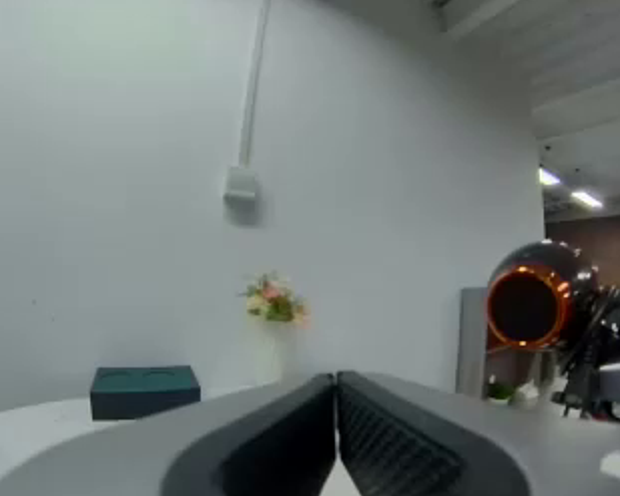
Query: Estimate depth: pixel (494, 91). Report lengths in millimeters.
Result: 1442 millimeters.
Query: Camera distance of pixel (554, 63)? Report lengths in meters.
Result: 1.503 meters.
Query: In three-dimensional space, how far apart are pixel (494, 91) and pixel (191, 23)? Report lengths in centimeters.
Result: 159.7 centimeters.
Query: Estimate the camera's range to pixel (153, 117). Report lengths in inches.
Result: 29.0 inches.
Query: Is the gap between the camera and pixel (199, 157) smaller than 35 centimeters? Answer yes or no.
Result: No.
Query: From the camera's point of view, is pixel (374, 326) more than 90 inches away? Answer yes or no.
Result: No.
